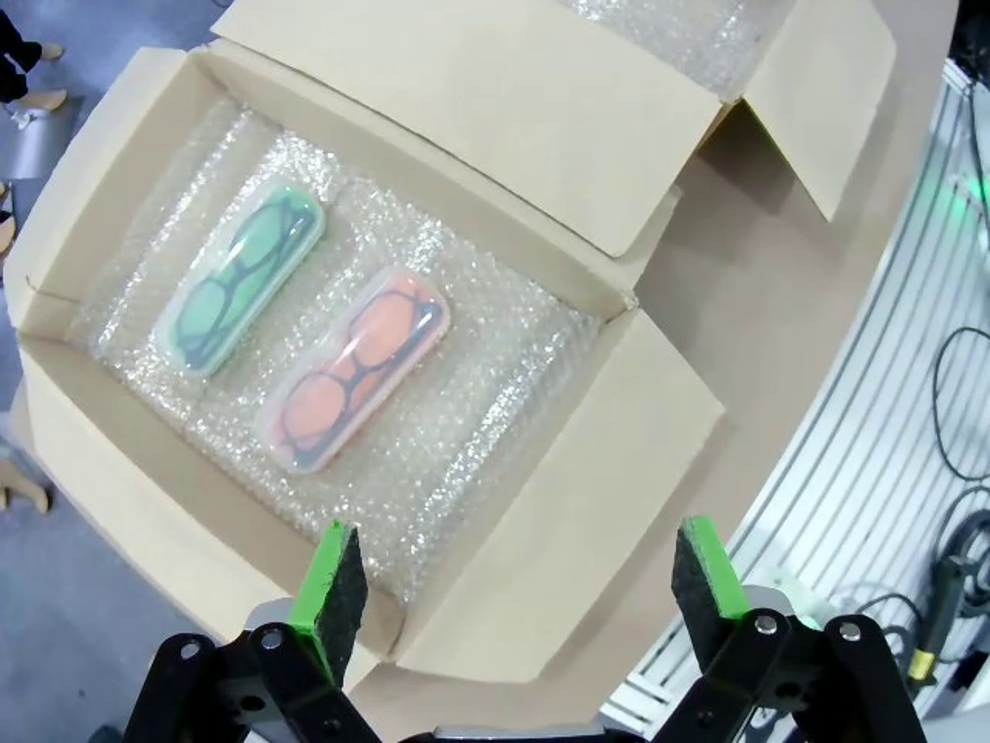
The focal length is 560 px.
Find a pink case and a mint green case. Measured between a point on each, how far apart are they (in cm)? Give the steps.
Pink case: at (358, 370), depth ≈ 40.2 cm
Mint green case: at (242, 277), depth ≈ 38.0 cm
Gap in the image plane ≈ 11.0 cm
Depth gap = 40.2 - 38.0 = 2.2 cm
Distance = √(gap in the image plane² + depth gap²) = √(11.0² + 2.2²) = 11.2 cm
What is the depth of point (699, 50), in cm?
40.1
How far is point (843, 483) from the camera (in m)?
0.539
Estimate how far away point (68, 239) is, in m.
0.305
